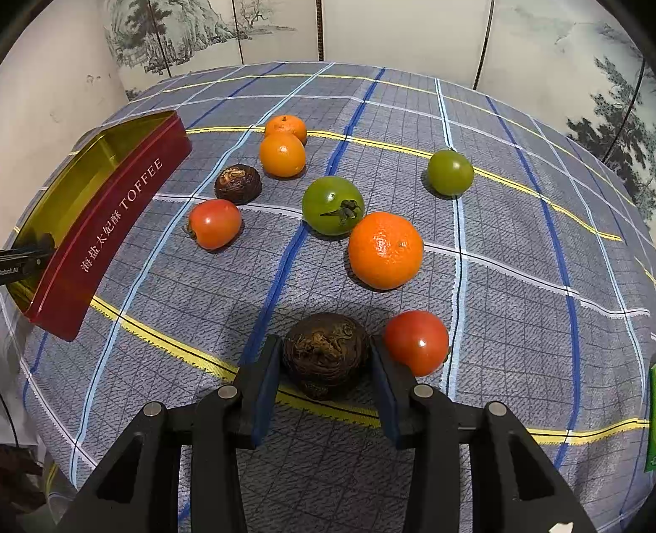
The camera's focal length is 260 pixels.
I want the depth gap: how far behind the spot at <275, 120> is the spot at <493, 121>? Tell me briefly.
Approximately 8.3 cm.
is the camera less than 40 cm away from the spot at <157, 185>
Yes
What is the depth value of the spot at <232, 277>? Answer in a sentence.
The spot at <232, 277> sits about 14.8 cm away.
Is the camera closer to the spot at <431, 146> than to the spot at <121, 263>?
No
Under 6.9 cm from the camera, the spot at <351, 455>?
No
